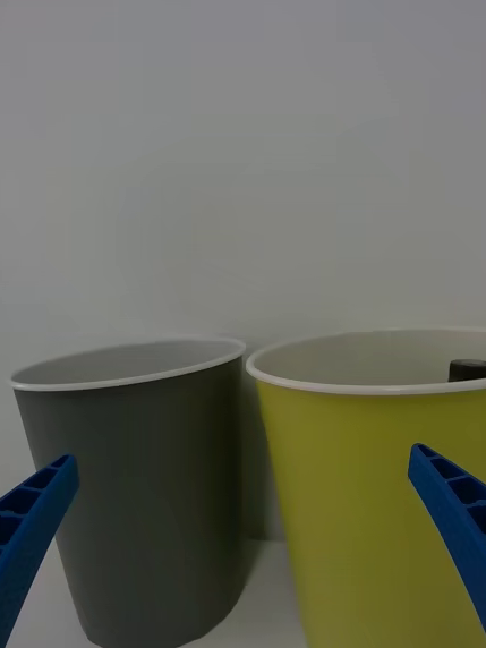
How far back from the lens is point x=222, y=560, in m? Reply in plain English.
From the viewpoint of this photo, point x=222, y=560 is 0.367 meters away.
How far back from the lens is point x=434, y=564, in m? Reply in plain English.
From the viewpoint of this photo, point x=434, y=564 is 0.242 meters away.
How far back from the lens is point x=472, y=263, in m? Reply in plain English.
From the viewpoint of this photo, point x=472, y=263 is 0.363 meters away.
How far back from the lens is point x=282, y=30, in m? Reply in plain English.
From the viewpoint of this photo, point x=282, y=30 is 0.393 meters away.
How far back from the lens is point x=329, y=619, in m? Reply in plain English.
From the viewpoint of this photo, point x=329, y=619 is 0.287 meters away.
